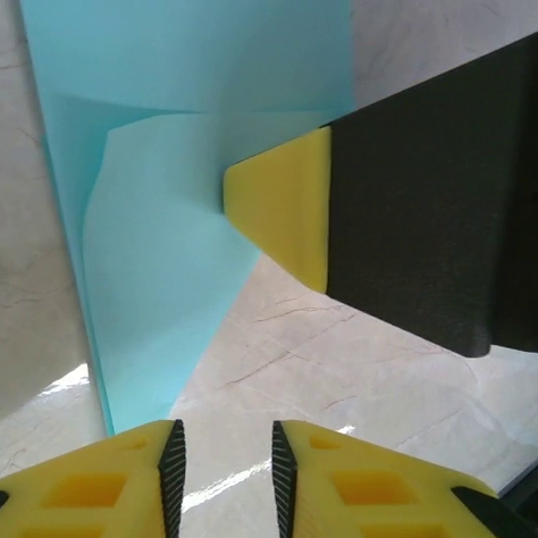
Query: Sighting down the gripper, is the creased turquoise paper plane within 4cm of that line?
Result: no
